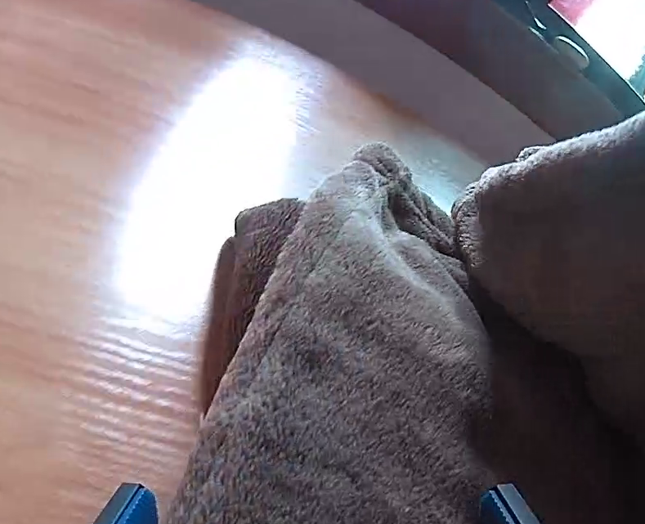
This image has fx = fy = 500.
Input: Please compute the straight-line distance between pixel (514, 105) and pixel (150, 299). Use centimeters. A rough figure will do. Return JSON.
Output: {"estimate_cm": 65}
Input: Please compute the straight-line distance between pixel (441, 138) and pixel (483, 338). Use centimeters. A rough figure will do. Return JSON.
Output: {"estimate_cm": 41}
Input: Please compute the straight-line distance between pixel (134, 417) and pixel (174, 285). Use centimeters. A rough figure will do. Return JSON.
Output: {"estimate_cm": 6}
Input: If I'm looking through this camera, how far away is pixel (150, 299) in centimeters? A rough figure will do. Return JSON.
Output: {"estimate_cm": 16}
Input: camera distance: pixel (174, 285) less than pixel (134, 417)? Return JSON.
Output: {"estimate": false}
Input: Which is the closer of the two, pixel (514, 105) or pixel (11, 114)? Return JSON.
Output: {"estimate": "pixel (11, 114)"}
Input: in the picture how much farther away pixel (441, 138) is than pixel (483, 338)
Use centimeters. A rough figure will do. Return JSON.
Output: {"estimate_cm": 37}
